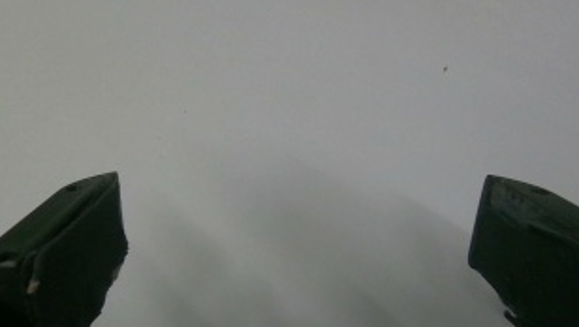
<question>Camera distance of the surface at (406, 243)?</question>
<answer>About 14.0 cm</answer>
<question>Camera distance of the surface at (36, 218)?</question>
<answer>About 6.8 cm</answer>
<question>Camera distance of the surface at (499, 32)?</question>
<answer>About 21.3 cm</answer>
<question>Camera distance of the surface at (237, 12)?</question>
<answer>About 23.3 cm</answer>
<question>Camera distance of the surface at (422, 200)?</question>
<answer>About 15.0 cm</answer>
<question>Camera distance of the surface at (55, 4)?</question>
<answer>About 24.6 cm</answer>
